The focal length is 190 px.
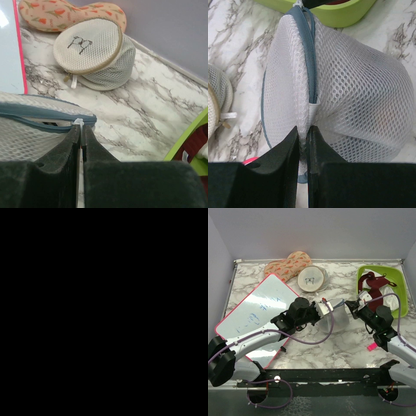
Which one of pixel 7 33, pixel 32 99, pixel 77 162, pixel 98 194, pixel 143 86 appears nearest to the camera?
pixel 98 194

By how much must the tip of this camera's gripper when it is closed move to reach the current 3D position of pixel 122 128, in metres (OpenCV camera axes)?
(0.055, 0.030, 0.240)

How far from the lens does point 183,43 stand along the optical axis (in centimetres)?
53.9

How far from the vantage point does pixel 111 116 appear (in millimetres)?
399

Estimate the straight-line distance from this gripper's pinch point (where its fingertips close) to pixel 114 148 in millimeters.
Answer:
219

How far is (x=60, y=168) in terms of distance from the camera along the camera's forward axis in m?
0.06

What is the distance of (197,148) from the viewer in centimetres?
36.5

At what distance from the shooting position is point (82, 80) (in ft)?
1.39

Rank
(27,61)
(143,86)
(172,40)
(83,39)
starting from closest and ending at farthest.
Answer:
(83,39) → (27,61) → (143,86) → (172,40)

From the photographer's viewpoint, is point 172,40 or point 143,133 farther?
point 172,40

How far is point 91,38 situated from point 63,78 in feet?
0.37

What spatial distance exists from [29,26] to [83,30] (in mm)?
202

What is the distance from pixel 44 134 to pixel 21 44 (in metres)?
0.29

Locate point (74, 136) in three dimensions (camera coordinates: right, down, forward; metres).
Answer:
(-0.018, 0.020, 0.114)

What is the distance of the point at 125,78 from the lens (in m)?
0.43

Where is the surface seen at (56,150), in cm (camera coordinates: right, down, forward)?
(-2.4, 2.3, 9.1)

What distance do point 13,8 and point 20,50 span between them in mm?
88

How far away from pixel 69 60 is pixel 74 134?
0.985 ft

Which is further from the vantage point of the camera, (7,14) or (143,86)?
(143,86)

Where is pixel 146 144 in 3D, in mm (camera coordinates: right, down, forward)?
(82, 81, 376)

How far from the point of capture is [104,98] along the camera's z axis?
0.42m

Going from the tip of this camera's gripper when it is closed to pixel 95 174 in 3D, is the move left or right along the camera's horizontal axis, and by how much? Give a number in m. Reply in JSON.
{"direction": "right", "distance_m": 0.016}

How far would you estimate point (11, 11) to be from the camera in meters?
0.36

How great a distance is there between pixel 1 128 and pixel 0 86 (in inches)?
9.25

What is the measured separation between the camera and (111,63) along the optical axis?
37.9 cm

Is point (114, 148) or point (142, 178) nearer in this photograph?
point (142, 178)

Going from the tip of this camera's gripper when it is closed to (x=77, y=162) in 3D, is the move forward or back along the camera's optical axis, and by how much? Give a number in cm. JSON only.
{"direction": "back", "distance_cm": 5.1}
